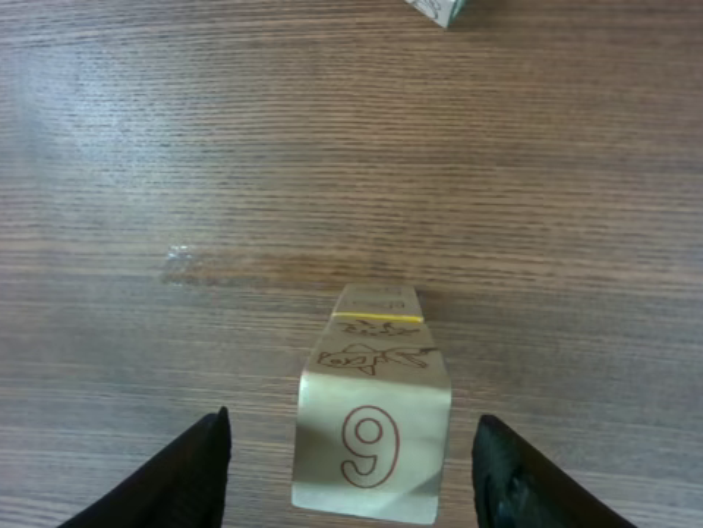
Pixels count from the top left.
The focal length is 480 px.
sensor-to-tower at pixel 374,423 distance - 9.3 cm.
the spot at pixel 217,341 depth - 22.2 cm.
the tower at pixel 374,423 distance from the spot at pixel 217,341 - 14.6 cm.
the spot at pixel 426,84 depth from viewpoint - 19.8 cm.
